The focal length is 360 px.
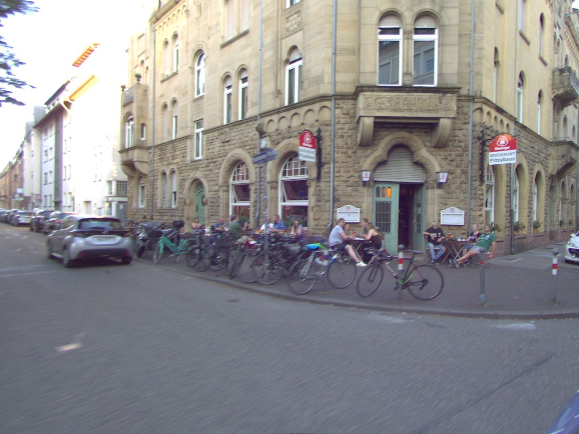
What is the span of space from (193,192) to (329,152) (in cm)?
969

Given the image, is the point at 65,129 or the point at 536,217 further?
the point at 65,129

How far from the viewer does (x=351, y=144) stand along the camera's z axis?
39.0 ft

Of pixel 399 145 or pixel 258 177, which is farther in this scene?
pixel 258 177

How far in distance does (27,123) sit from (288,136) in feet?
205

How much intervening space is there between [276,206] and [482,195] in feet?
24.2

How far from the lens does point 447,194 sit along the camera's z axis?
38.3ft

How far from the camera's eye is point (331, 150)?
12.2m

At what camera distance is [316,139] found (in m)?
12.4

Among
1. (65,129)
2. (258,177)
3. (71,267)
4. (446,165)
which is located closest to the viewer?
(71,267)

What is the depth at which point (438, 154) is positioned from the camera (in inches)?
462

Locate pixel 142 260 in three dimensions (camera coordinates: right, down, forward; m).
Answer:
(-4.84, 1.36, 12.00)

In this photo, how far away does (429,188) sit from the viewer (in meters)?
11.9

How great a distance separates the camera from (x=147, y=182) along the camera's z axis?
23.2m

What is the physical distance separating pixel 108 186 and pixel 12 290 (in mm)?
24230

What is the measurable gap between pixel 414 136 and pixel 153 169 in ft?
54.2

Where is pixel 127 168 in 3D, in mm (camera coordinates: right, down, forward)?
(-10954, -3174, 24704)

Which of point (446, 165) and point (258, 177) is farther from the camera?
point (258, 177)

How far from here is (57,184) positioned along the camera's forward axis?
4169 cm

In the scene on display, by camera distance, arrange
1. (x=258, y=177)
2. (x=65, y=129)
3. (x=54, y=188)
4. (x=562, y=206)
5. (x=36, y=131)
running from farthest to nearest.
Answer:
(x=36, y=131) → (x=54, y=188) → (x=65, y=129) → (x=562, y=206) → (x=258, y=177)

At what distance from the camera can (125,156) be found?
78.3 ft

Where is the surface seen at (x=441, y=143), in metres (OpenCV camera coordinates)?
(4.97, -2.30, 11.56)

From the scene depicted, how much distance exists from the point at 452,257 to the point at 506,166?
575 cm
